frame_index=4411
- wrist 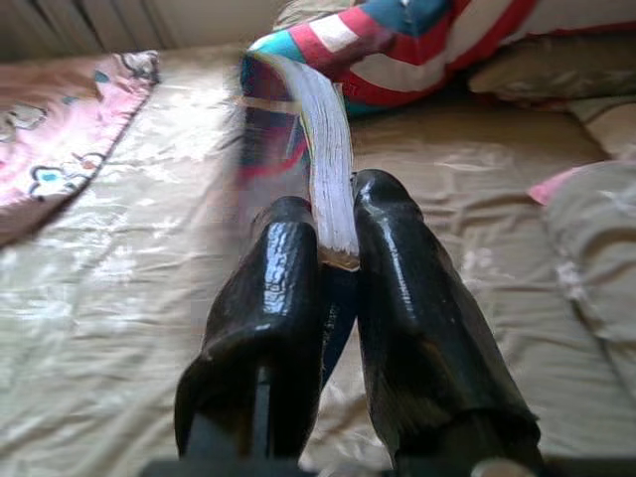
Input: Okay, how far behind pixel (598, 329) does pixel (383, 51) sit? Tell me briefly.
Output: 30.1 centimeters farther.
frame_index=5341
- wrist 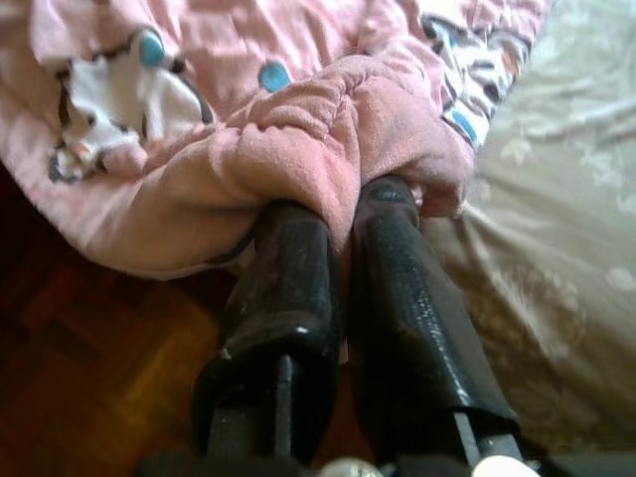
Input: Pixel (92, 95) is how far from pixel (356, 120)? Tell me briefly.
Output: My estimate is 34.9 centimeters.
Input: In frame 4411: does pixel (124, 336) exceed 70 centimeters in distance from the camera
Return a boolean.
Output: False
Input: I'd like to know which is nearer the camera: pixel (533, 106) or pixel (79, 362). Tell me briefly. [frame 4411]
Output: pixel (79, 362)
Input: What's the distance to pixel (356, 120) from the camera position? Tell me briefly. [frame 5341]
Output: Somewhere near 9.1 centimeters.
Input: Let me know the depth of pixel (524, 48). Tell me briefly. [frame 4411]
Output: It's 68.6 centimeters away.
